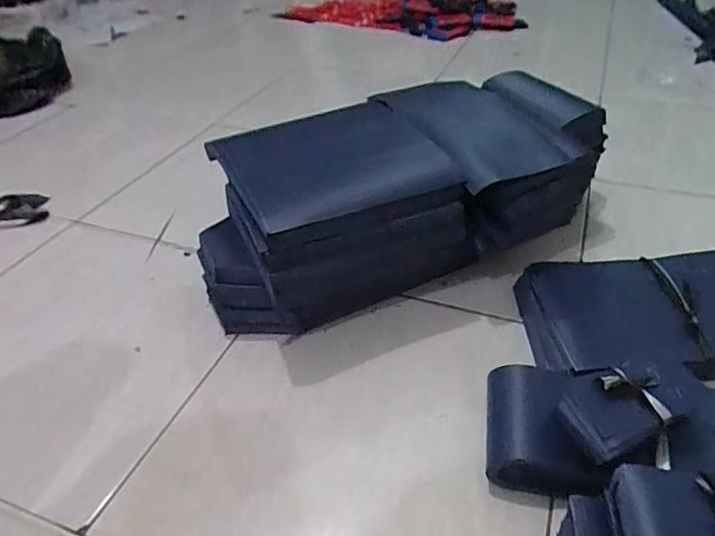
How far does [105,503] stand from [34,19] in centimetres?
153.3

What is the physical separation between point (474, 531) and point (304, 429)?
198mm

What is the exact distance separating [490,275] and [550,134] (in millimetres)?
205

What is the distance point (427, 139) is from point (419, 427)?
343mm

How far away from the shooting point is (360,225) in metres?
0.57

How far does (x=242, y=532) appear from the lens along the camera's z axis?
48.8 centimetres

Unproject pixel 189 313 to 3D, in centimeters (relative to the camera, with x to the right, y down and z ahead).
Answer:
(-22.5, 6.2, 72.2)

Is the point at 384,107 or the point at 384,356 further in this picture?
the point at 384,107

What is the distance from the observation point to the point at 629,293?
0.59 metres

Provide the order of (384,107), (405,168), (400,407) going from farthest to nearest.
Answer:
(384,107) → (405,168) → (400,407)

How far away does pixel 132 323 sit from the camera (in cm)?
70.0

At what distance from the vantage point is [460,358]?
0.62 m

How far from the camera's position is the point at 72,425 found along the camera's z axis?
1.919 ft

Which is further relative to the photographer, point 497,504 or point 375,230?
point 375,230

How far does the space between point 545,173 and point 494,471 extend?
1.088ft

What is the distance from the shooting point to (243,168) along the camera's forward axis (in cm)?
67.3

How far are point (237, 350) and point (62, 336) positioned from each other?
22.9 centimetres

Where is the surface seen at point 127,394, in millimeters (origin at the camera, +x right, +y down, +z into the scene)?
(-259, 143, 609)

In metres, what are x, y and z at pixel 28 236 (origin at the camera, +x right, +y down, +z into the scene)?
(-0.519, -0.049, 0.862)

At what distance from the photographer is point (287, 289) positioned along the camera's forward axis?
0.59 m

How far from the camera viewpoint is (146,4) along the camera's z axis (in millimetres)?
1776

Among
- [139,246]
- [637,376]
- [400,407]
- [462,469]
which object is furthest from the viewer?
[139,246]

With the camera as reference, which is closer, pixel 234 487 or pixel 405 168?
pixel 234 487
